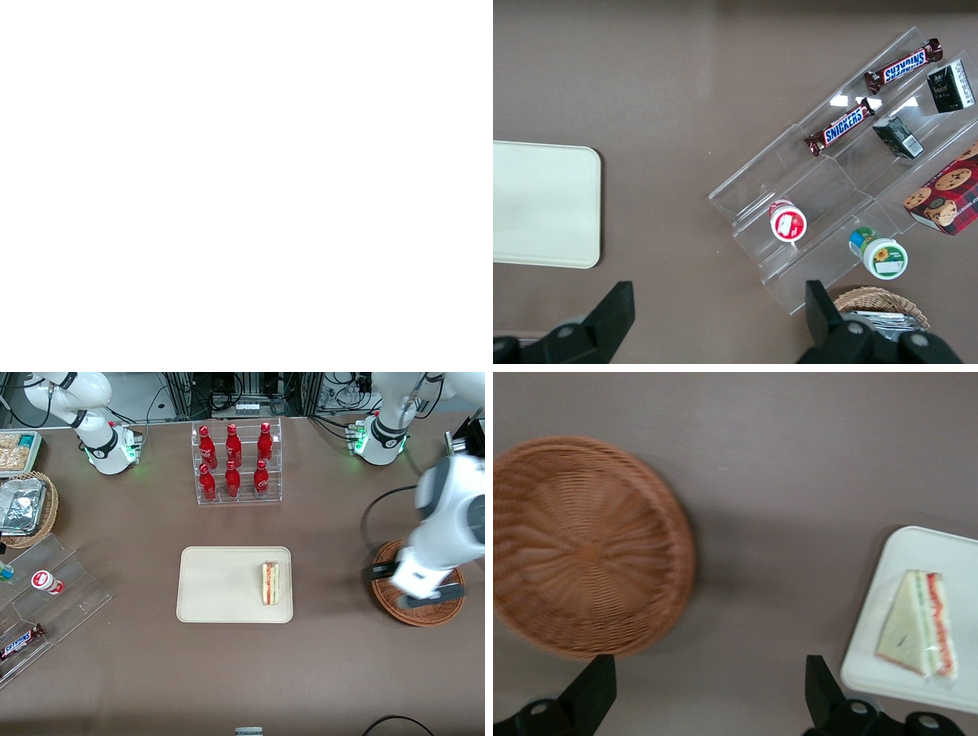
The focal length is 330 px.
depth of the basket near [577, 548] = 44.7 cm.
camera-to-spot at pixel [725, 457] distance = 42.7 cm.
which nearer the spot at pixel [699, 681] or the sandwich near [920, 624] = The sandwich near [920, 624].
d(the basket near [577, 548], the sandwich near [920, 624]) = 46.8 cm.
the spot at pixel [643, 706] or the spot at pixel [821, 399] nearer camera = The spot at pixel [821, 399].
